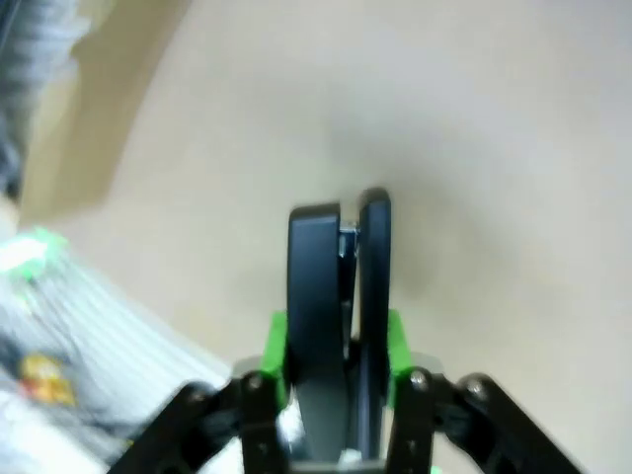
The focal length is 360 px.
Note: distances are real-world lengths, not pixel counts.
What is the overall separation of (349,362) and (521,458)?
7.5 cm

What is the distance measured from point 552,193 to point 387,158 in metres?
0.10

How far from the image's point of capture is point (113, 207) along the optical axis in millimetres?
242

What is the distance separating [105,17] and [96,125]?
0.233 feet

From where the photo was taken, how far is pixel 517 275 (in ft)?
0.64

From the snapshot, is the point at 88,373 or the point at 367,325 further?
the point at 88,373

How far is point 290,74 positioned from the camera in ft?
0.61

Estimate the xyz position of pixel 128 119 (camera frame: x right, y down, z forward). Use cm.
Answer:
(-12.6, -8.3, 20.9)

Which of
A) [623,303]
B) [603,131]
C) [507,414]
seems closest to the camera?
[507,414]

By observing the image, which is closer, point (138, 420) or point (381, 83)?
point (381, 83)

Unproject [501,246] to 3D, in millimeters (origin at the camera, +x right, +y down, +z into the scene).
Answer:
(108, 1, 192)

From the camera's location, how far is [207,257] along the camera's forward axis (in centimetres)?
23.7

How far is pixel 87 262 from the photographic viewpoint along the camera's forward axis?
0.27 m

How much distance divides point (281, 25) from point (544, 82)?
0.15 metres

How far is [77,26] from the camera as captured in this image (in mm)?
121

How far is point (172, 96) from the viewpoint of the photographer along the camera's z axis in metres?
0.20

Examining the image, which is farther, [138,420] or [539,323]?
[138,420]

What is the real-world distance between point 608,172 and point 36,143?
323mm

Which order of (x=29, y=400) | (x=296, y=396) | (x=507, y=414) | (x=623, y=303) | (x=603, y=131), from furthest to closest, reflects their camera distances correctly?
1. (x=29, y=400)
2. (x=623, y=303)
3. (x=603, y=131)
4. (x=296, y=396)
5. (x=507, y=414)

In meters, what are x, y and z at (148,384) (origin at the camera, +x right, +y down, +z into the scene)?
(-0.264, 0.222, 0.496)

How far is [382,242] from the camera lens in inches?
4.94

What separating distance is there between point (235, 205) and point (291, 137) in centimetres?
5.6

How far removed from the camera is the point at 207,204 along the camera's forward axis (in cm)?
22.4
